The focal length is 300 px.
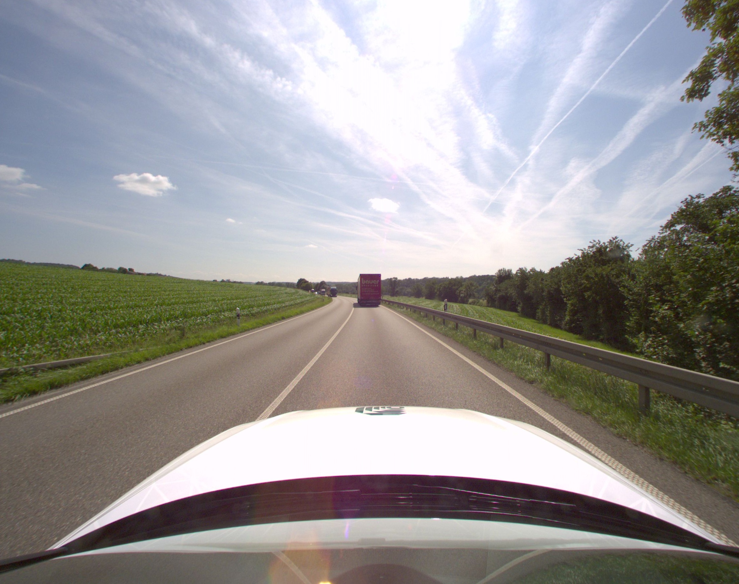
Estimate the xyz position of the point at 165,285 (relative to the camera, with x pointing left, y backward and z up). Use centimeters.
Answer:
(3563, -5352, 107)

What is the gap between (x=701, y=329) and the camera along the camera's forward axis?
5.06 metres

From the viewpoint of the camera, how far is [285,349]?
337 inches

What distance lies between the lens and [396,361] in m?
6.84

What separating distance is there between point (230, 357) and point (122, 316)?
53.5 ft

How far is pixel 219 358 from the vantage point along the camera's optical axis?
24.9ft

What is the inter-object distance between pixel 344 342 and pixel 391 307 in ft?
73.8

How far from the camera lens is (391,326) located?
46.3 ft

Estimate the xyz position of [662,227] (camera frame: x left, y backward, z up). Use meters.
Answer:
(-16.35, -16.39, 3.52)

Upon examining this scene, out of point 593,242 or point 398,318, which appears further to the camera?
point 593,242

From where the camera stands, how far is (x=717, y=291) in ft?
15.8

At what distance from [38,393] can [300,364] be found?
13.7 feet

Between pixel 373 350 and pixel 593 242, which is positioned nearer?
pixel 373 350

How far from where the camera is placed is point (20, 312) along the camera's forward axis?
16.1m

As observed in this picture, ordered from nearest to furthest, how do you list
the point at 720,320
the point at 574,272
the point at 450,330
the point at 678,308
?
the point at 720,320 → the point at 678,308 → the point at 450,330 → the point at 574,272

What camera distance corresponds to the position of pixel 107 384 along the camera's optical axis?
18.3 feet

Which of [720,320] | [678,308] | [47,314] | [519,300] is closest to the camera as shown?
[720,320]

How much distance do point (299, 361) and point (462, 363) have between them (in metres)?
3.62

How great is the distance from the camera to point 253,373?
19.6 feet

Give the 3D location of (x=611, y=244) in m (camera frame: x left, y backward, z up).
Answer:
(-22.83, -27.76, 4.46)

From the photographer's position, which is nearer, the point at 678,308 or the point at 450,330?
the point at 678,308

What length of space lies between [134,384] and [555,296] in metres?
49.9

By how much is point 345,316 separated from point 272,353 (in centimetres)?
1274
